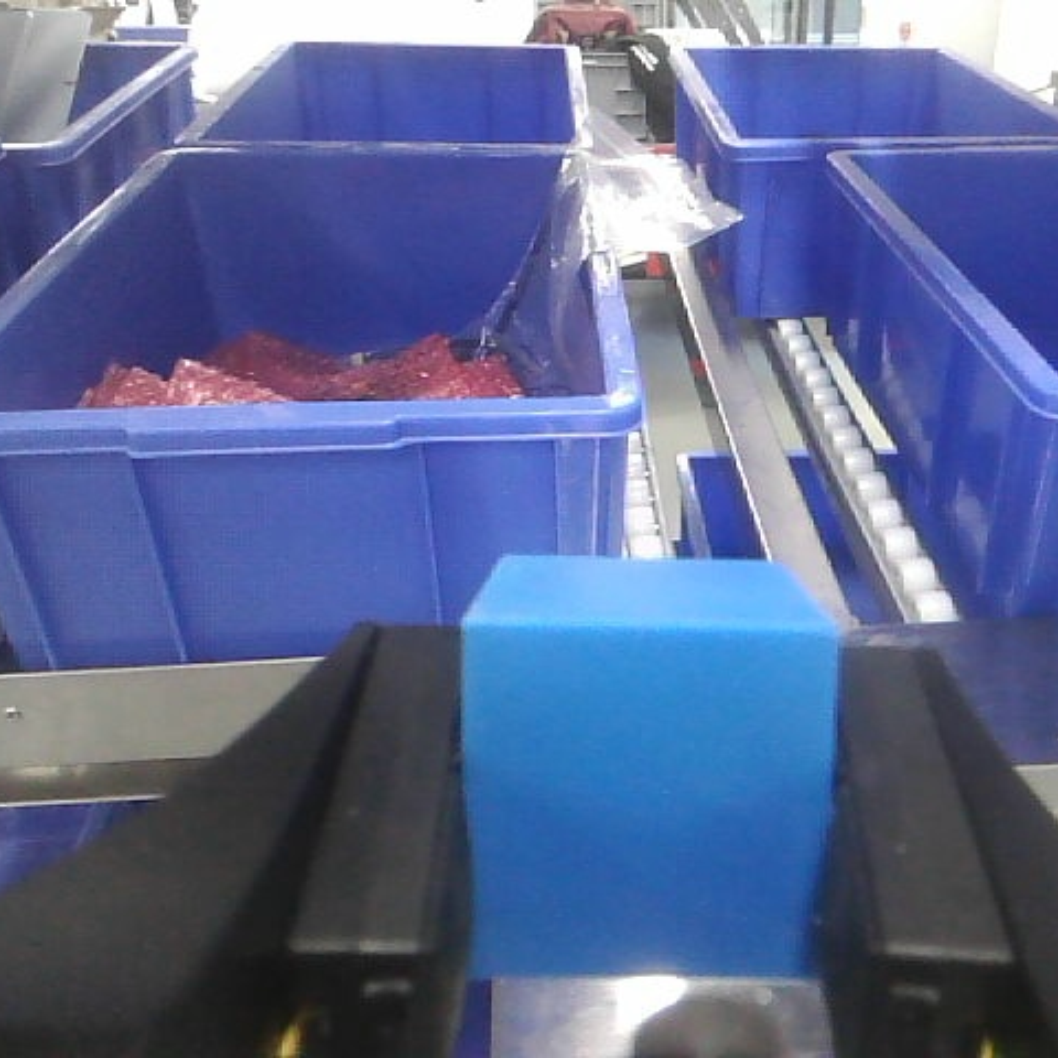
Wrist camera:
the blue block aperture needed: 33 millimeters
